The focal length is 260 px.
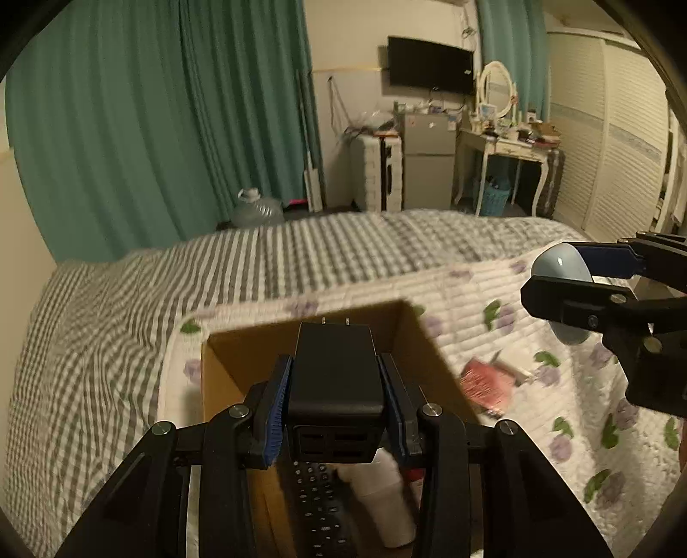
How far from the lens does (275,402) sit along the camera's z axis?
3.26 inches

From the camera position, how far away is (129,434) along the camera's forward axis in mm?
190

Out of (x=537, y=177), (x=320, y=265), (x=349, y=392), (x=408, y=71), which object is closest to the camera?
(x=349, y=392)

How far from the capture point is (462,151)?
1.746m

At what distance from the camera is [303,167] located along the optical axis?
1.968 m

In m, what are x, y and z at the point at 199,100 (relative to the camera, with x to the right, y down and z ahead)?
(-1.000, -1.448, 1.395)

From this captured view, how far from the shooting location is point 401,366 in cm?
26.2

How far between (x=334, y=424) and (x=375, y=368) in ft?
0.100

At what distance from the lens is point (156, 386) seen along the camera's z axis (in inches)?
9.42

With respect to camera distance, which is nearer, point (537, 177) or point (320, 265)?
point (320, 265)

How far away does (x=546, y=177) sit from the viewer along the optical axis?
5.178 ft

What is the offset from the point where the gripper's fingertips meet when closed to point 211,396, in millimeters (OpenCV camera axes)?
(-99, 48, 58)

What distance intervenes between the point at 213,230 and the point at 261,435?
206.9 centimetres

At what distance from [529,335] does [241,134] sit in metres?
2.153

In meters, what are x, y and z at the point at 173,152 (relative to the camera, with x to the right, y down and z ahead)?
(-0.986, -0.876, 1.247)

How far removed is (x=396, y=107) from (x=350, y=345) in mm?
2017

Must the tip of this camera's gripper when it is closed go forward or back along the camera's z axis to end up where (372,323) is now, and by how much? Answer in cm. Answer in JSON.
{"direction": "forward", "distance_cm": 11.6}

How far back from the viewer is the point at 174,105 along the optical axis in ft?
3.893

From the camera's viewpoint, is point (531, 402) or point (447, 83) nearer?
point (531, 402)

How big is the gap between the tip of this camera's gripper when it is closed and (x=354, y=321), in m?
0.112

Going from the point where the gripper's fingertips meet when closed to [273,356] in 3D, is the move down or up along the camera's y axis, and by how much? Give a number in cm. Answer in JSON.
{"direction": "down", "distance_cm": 2.5}

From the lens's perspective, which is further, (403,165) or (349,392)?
(403,165)

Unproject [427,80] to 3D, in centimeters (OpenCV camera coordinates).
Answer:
(71.2, -161.5, 141.7)

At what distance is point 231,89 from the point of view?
4.726 ft

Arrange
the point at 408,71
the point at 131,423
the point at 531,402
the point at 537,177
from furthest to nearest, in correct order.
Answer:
the point at 537,177
the point at 408,71
the point at 531,402
the point at 131,423

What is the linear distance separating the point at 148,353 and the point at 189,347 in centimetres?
6.4

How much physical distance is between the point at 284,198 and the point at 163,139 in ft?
3.751
